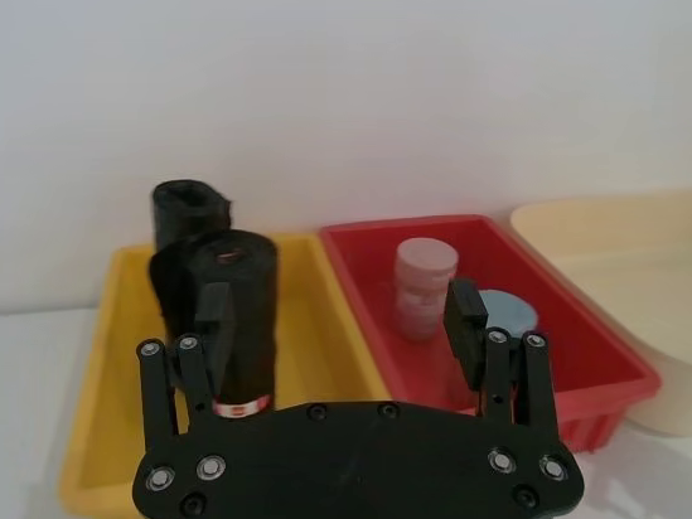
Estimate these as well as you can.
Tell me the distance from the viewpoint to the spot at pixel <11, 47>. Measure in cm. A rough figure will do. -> Around 32 cm
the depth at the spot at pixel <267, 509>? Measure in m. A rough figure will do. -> Around 0.10 m
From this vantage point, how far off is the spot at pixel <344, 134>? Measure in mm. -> Around 432 mm
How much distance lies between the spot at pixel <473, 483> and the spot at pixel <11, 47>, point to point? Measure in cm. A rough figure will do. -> Around 38 cm
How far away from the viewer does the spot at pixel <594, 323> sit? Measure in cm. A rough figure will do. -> Around 41 cm
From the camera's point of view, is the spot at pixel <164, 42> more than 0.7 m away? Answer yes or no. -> No
